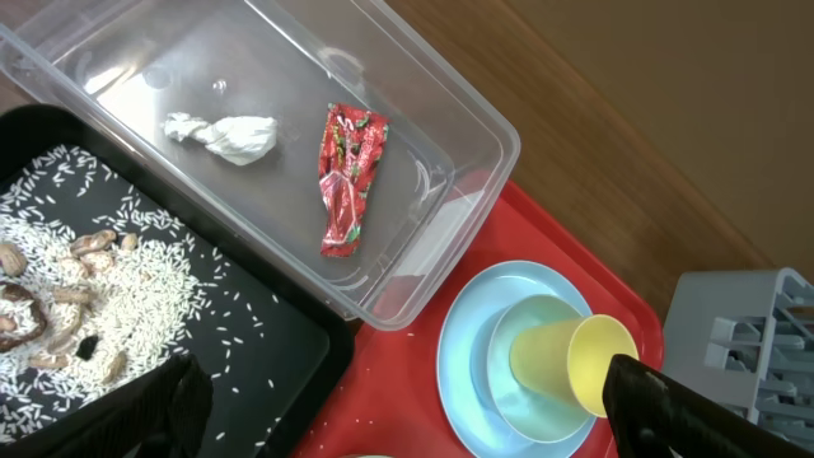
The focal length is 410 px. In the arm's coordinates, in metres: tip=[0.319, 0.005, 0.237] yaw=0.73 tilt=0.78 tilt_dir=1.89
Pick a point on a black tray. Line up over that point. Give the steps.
Black tray: pixel (300, 356)
Where the gripper would land: (286, 344)
Gap right in the picture ≈ 0.011 m
Gap up in the picture ≈ -0.010 m
Picture right, in the arm's axes = (cos(yaw), sin(yaw)) = (cos(0.73), sin(0.73)) = (0.745, 0.667)
Picture up, in the arm's axes = (-sin(yaw), cos(yaw)) = (-0.667, 0.745)
Move = gap right × picture right + gap up × picture up = 0.011 × (0.745, 0.667) + (-0.010) × (-0.667, 0.745) = (0.015, 0.000) m
Target = tip + move = (0.319, 0.005) + (0.015, 0.000) = (0.334, 0.005) m
Length of the move = √(0.015² + 0.000²) = 0.015 m
Lined up to begin with (within 0.02 m)? 0.015 < 0.02, so yes
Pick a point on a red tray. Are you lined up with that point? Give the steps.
Red tray: pixel (383, 419)
Where the gripper would land: (286, 344)
Gap right in the picture ≈ 0.080 m
Gap up in the picture ≈ -0.059 m
Picture right, in the arm's axes = (cos(yaw), sin(yaw)) = (cos(0.73), sin(0.73)) = (0.745, 0.667)
Picture up, in the arm's axes = (-sin(yaw), cos(yaw)) = (-0.667, 0.745)
Move = gap right × picture right + gap up × picture up = 0.080 × (0.745, 0.667) + (-0.059) × (-0.667, 0.745) = (0.099, 0.009) m
Target = tip + move = (0.319, 0.005) + (0.099, 0.009) = (0.418, 0.014) m
Length of the move = √(0.099² + 0.009²) = 0.099 m
Lined up (within 0.02 m)? 0.099 ≥ 0.02, so no
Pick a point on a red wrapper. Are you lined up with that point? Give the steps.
Red wrapper: pixel (354, 138)
Where the gripper would land: (286, 344)
Gap right in the picture ≈ 0.041 m
Gap up in the picture ≈ 0.173 m
Picture right, in the arm's axes = (cos(yaw), sin(yaw)) = (cos(0.73), sin(0.73)) = (0.745, 0.667)
Picture up, in the arm's axes = (-sin(yaw), cos(yaw)) = (-0.667, 0.745)
Move = gap right × picture right + gap up × picture up = 0.041 × (0.745, 0.667) + 0.173 × (-0.667, 0.745) = (-0.085, 0.156) m
Target = tip + move = (0.319, 0.005) + (-0.085, 0.156) = (0.234, 0.161) m
Length of the move = √((-0.085)² + 0.156²) = 0.178 m
Lined up (within 0.02 m)? 0.178 ≥ 0.02, so no
